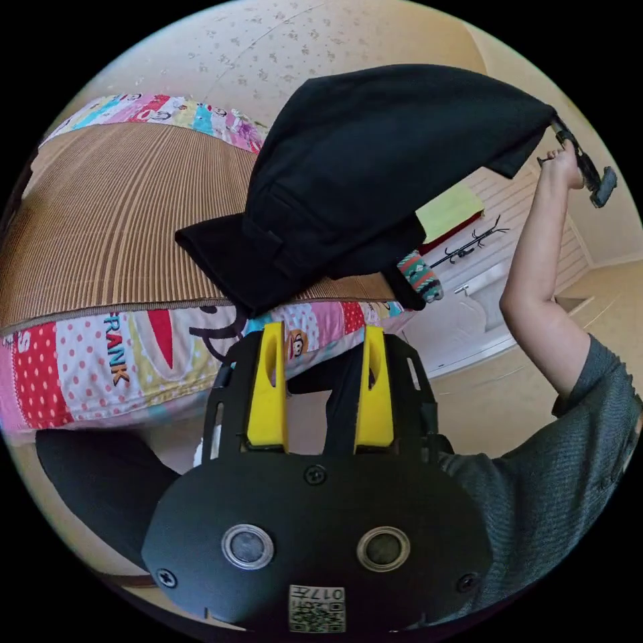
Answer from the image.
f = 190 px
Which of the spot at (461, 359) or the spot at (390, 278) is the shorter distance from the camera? the spot at (390, 278)
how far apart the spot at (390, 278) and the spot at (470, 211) 5.7 feet
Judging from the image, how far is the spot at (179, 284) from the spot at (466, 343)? 8.7 feet
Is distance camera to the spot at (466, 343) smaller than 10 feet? yes
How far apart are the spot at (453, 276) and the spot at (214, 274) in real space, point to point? 8.0 feet
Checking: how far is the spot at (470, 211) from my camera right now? 4.8 feet
